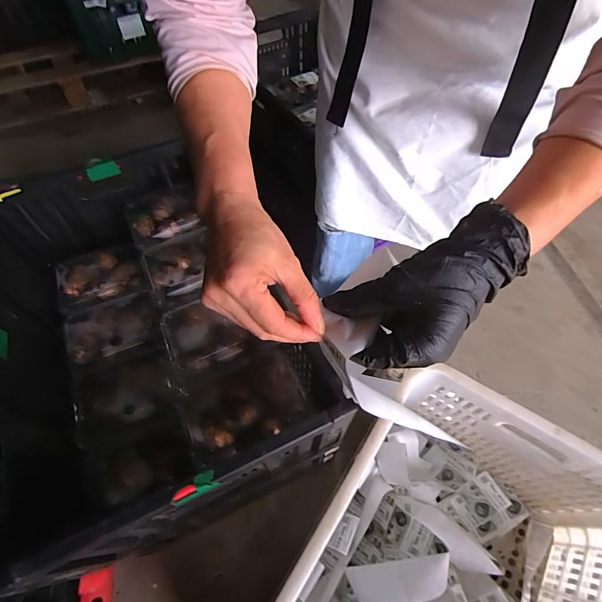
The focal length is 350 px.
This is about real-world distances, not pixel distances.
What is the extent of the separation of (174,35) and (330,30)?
223mm

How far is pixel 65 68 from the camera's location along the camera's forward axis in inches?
50.42

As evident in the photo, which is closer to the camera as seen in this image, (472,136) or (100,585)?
(472,136)

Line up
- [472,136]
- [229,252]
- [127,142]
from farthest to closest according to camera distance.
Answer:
1. [127,142]
2. [472,136]
3. [229,252]

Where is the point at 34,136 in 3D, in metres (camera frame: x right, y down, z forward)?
(-0.957, -0.588, 1.230)

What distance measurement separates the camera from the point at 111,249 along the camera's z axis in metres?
0.710

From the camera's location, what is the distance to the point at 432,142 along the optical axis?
42.6cm

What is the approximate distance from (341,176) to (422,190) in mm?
115

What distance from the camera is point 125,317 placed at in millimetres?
621

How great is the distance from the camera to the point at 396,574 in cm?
58.1

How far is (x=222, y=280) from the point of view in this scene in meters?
0.226

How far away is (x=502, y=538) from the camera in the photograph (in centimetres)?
67.9

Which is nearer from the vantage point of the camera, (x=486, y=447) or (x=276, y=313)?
(x=276, y=313)

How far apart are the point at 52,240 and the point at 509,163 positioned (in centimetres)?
75.8

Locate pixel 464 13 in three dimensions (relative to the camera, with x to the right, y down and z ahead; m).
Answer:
(0.160, -0.281, 0.346)

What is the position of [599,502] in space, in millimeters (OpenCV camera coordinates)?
(462, 312, 551)

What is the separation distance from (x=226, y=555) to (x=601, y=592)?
621 millimetres

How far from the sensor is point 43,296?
23.15 inches

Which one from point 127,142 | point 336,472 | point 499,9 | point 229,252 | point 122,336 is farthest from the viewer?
point 127,142

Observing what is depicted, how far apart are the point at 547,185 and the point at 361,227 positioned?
0.349 m

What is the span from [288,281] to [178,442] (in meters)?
0.400

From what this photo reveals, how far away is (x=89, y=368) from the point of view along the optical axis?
0.582 meters

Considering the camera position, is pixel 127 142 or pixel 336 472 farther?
pixel 127 142
